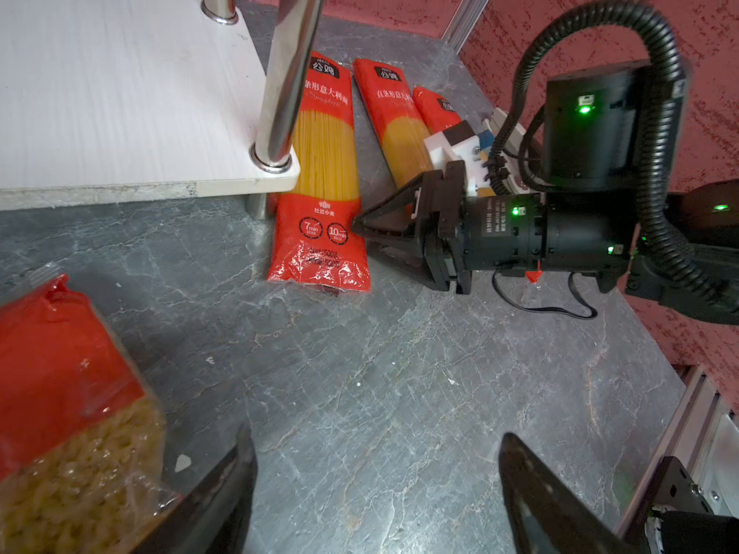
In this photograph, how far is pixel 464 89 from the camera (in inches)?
22.38

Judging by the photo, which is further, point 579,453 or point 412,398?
point 579,453

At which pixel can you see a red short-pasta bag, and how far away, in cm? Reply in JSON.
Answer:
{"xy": [24, 358], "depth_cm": 14.5}

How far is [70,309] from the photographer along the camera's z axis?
0.541ft

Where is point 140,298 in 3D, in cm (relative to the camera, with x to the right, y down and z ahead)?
(-16.1, 1.4, 22.4)

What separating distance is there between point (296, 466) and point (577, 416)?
307 mm

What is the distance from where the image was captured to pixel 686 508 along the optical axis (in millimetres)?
330

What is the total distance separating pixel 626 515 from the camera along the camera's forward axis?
1.013ft

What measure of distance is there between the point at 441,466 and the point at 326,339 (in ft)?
0.449

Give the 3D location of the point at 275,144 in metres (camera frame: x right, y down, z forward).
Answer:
(-0.066, -0.087, 0.221)

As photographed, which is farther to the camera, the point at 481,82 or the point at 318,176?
the point at 481,82

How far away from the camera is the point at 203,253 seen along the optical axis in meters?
0.255

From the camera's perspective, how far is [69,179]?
0.178 metres

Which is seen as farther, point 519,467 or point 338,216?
point 338,216

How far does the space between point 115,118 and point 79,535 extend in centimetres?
21.3

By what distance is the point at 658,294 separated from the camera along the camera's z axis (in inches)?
6.95

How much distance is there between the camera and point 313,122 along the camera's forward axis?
331mm

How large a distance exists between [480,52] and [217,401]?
29.51 inches
